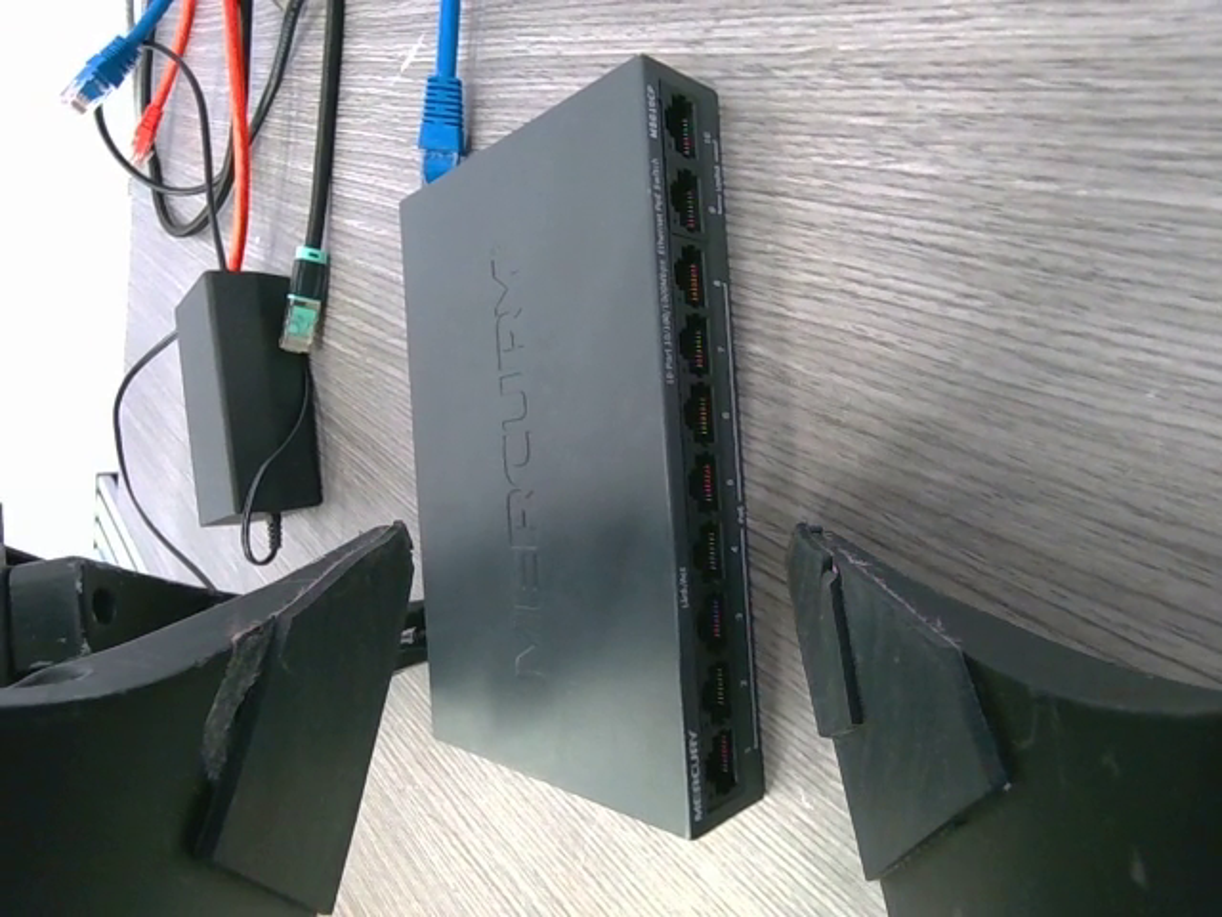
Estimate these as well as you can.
Next: overall length of the dark grey box located at (575, 411). (Unit: inches) Reply in plain English. close to 6 inches
Farther one, the black adapter brick located at (243, 386) or the dark grey box located at (575, 411)? Reply in plain English. The black adapter brick, I'd say.
what is distance between the dark grey box located at (575, 411) and the black adapter brick located at (243, 386)
(Unit: inches) Reply in plain English. Roughly 8 inches in a straight line.
